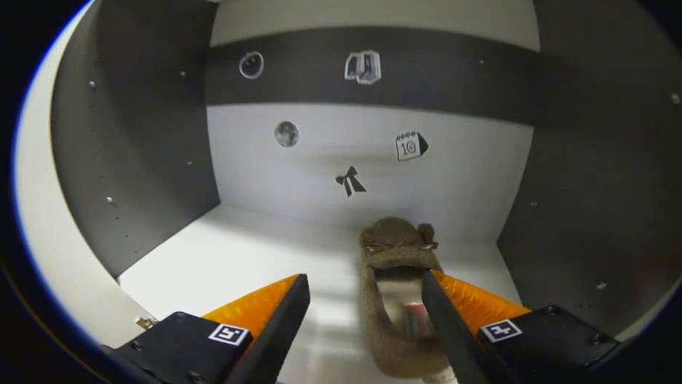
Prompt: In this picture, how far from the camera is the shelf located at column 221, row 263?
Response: About 27 centimetres

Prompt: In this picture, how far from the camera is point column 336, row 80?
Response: About 27 centimetres

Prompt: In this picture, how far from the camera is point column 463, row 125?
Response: About 25 centimetres

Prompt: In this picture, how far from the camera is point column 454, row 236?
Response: About 33 centimetres

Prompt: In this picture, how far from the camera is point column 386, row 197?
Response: About 33 centimetres

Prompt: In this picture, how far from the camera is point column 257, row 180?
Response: About 38 centimetres

